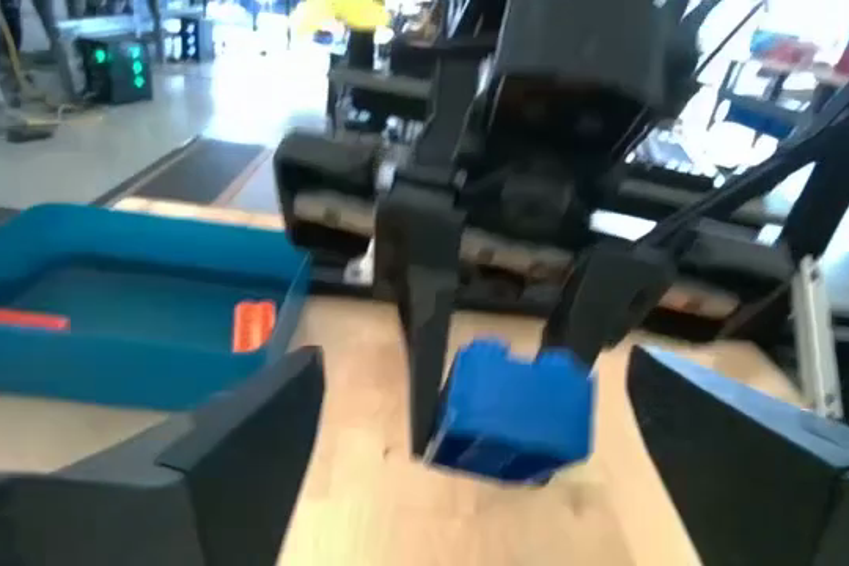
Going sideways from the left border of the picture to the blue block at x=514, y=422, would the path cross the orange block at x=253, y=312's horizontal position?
yes
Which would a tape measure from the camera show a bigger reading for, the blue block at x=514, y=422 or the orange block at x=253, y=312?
the orange block
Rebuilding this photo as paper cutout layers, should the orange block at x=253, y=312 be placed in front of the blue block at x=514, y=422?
no
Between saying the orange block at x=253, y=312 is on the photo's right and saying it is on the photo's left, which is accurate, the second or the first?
the second
